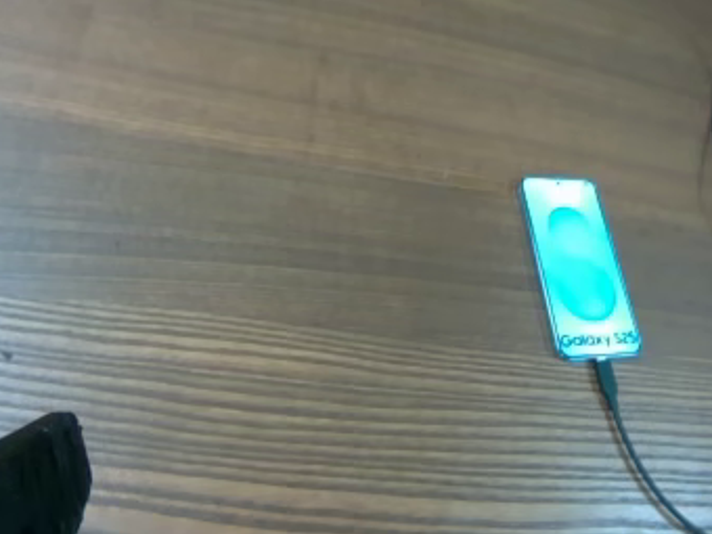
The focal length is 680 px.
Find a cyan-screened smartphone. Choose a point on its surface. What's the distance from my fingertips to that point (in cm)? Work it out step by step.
Where the fingertips would meet: at (416, 449), depth ~ 9.5 cm
Cyan-screened smartphone: at (595, 334), depth ~ 48.6 cm
Forward = object depth - fingertip depth = 48.6 - 9.5 = 39.1 cm
Right of the fingertips ~ 12.5 cm
Down from the fingertips ~ 5.6 cm
Total distance = sqrt(forward**2 + right**2 + down**2) = sqrt(39.1**2 + 12.5**2 + 5.6**2) = 41.4 cm
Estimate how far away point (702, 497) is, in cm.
46.2
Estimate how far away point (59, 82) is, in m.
0.44
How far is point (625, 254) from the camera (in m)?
0.54
